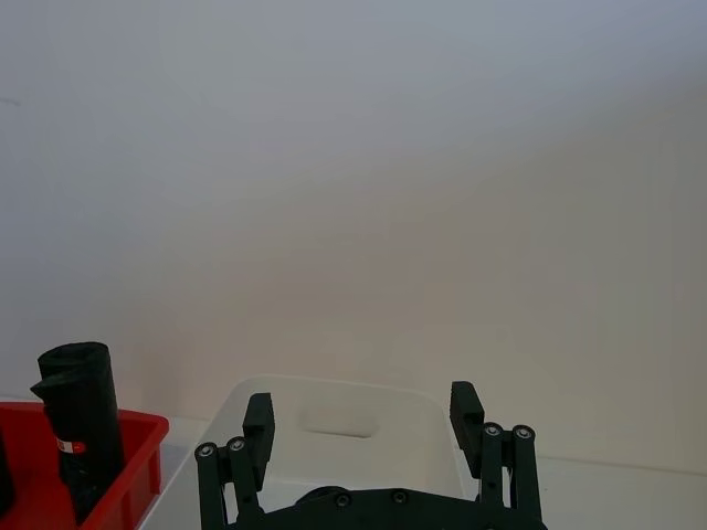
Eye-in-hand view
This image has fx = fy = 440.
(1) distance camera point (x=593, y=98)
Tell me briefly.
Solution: Looking through the camera, point (x=593, y=98) is about 38.0 cm away.
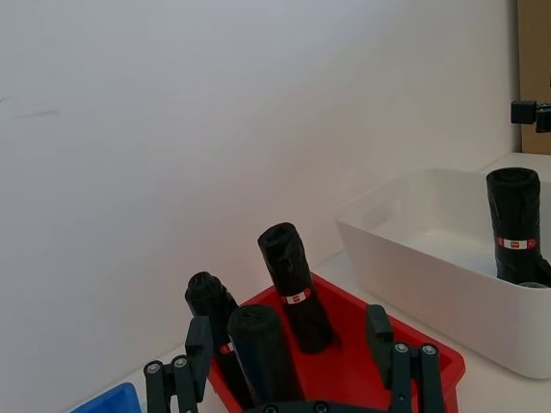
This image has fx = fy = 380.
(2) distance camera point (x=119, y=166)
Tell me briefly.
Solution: Looking through the camera, point (x=119, y=166) is about 45.9 cm away.
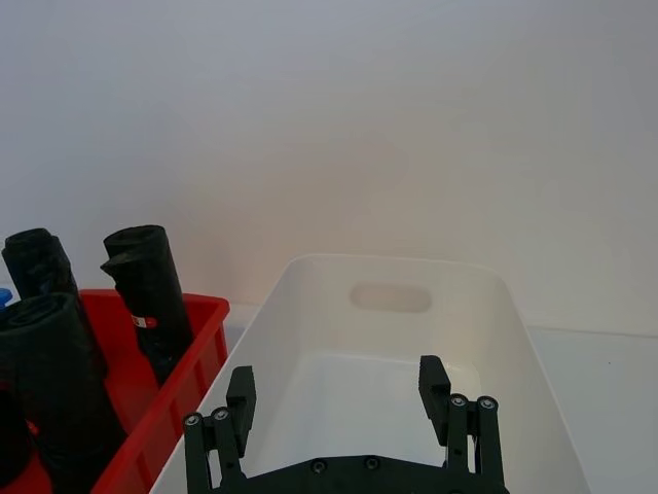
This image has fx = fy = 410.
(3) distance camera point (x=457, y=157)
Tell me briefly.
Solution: Looking through the camera, point (x=457, y=157) is about 39.2 cm away.
